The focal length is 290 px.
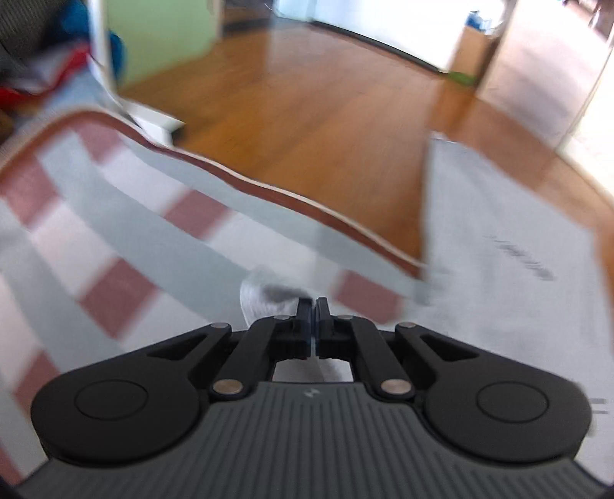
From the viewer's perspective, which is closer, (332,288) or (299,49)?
(332,288)

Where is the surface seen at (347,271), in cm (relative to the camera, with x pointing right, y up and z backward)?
(3.6, -2.4, -29.6)

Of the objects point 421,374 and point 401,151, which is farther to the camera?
point 401,151

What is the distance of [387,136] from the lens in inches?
19.26

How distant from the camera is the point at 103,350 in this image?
7.51 inches

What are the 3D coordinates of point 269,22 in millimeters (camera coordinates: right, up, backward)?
(-201, 1049, -1022)

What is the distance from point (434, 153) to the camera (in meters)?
0.490

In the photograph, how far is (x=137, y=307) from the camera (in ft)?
0.743

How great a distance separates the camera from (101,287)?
0.227 m

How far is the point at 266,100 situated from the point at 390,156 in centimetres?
25.2

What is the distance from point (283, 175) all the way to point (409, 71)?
82.8 centimetres

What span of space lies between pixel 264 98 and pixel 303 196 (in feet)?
0.911

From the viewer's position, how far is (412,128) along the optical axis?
0.542 metres

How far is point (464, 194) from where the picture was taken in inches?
16.80

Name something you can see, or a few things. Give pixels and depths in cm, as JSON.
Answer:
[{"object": "checked cloth", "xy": [115, 238], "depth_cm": 26.2}, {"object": "light grey T-shirt", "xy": [510, 246], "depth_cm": 37.6}]

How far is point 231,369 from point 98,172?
0.390 m

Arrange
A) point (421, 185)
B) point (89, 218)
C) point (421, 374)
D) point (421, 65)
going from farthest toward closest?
point (421, 65), point (421, 185), point (89, 218), point (421, 374)

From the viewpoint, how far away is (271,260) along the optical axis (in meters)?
0.287
